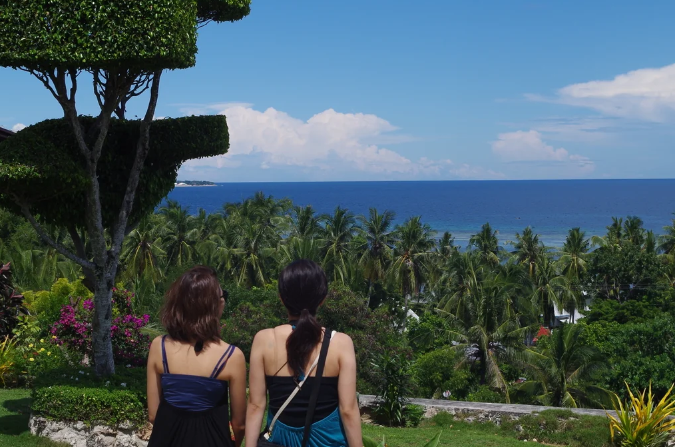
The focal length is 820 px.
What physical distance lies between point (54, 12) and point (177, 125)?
2419mm

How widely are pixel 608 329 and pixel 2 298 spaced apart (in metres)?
37.8

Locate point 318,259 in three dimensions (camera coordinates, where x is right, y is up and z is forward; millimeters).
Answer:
(-1352, -2551, 58150)

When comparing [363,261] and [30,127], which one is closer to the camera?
[30,127]

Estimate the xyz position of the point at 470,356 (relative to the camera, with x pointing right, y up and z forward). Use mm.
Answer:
(7713, -7705, 47921)

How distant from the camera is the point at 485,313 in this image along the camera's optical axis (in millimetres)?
49909

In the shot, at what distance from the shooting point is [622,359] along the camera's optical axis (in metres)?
33.0

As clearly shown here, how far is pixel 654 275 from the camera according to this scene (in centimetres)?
6326

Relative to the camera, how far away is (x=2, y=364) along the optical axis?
13201 mm

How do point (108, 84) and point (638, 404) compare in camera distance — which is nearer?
point (108, 84)

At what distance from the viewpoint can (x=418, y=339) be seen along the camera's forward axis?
4763 cm

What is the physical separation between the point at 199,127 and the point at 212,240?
52.3m

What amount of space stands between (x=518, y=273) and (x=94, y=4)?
51.9 meters

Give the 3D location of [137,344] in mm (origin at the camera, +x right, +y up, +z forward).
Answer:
(-3347, -2027, 13666)

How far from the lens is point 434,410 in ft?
44.6

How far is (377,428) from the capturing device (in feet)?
40.4

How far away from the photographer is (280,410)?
12.4 ft

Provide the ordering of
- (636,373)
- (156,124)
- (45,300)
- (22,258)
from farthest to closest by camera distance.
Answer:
(22,258) > (636,373) > (45,300) > (156,124)

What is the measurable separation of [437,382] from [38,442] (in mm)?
31122

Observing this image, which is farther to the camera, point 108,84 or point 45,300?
point 45,300

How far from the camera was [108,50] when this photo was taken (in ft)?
28.4

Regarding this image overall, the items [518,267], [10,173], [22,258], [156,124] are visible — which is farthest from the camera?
[518,267]

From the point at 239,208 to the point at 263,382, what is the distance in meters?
71.8
